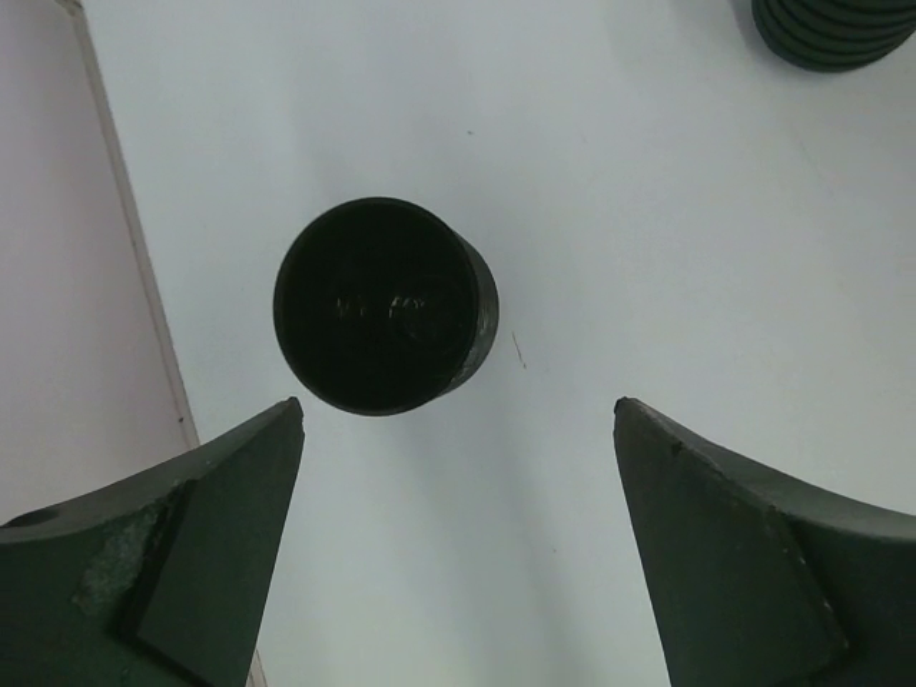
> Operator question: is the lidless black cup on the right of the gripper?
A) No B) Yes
A
